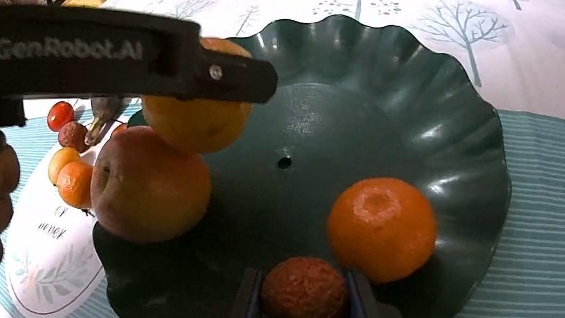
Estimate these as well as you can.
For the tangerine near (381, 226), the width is 43 mm.
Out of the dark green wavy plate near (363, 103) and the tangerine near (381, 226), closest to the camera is the tangerine.
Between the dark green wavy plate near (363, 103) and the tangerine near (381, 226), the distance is 103 mm.
